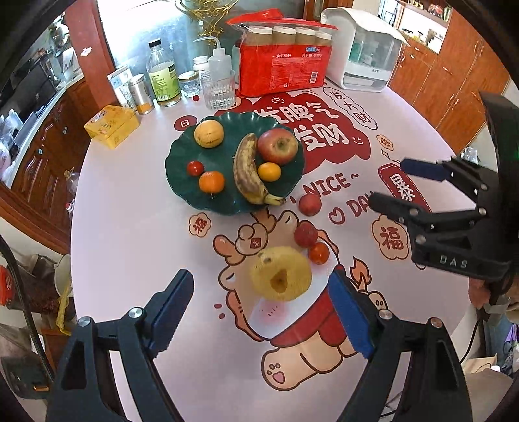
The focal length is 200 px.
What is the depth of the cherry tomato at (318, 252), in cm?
27.3
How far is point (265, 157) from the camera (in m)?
0.31
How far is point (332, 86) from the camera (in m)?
0.52
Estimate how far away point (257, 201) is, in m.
0.27
